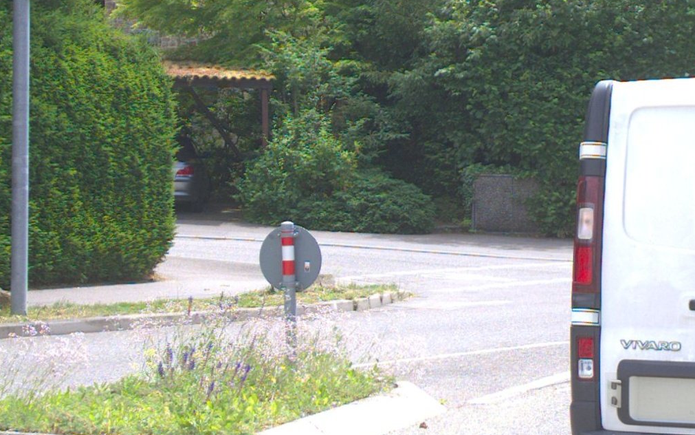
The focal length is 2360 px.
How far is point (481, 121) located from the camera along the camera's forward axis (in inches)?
1722

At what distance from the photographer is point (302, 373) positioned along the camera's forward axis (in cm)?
1406

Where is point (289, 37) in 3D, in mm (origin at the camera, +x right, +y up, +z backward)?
(-1130, 3494, -46105)

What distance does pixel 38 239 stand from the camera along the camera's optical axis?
26738mm

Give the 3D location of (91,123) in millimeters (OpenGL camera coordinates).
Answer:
(-2978, 1090, -27435)

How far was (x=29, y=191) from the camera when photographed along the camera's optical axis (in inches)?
1050

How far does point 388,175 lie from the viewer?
42914mm

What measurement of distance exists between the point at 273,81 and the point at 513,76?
4345mm

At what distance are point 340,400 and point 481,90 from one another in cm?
2978

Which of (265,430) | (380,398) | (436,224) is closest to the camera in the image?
(265,430)

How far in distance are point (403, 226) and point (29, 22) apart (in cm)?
1595

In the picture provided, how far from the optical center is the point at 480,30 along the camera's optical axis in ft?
141

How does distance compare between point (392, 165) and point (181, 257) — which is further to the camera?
point (392, 165)

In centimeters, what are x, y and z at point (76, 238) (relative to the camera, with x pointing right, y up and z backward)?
(-314, -24, -2733)

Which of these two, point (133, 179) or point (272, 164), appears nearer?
point (133, 179)

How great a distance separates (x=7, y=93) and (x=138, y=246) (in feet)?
9.43

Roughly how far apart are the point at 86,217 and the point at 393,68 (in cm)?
1820

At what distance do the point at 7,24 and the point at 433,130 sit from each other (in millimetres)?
19491

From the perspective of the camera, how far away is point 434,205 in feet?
139

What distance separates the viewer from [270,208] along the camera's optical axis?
139 feet

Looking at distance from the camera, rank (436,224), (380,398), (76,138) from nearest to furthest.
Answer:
(380,398) → (76,138) → (436,224)

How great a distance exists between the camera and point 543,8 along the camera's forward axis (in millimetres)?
43463
